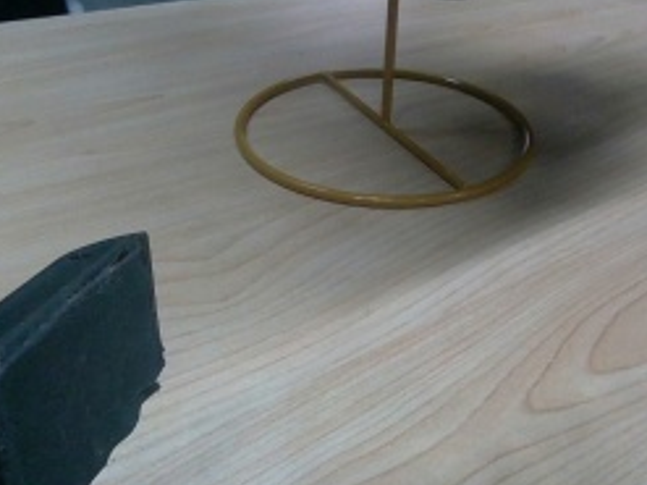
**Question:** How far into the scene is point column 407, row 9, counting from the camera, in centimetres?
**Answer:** I'd say 50.2 cm.

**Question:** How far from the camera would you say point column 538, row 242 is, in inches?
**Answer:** Depth: 8.9 in.

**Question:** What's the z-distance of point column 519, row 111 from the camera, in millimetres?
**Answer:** 331 mm, roughly.

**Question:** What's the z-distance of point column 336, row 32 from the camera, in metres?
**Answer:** Close to 0.451 m.

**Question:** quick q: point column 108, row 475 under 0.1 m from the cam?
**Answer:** no

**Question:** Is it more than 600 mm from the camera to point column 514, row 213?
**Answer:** no

